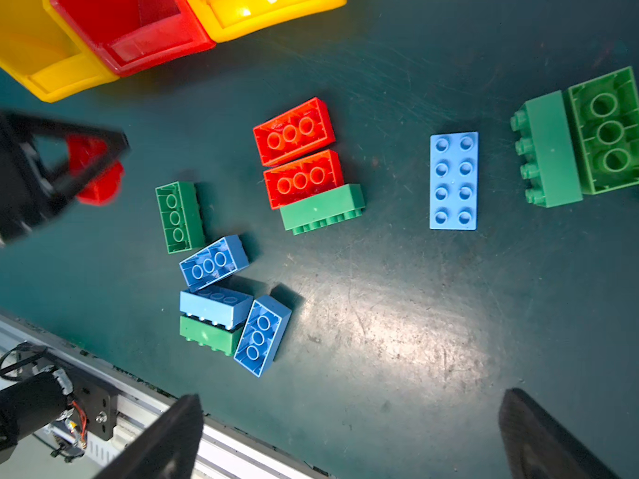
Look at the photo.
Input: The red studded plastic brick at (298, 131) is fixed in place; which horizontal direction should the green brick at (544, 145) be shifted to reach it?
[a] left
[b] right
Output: [a]
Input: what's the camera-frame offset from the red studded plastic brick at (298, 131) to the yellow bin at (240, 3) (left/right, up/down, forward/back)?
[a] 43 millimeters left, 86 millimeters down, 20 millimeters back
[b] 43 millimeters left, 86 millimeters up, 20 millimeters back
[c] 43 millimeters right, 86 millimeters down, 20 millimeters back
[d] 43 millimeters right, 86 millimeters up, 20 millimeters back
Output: [b]
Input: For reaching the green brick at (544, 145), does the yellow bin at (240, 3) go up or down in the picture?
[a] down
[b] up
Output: [a]
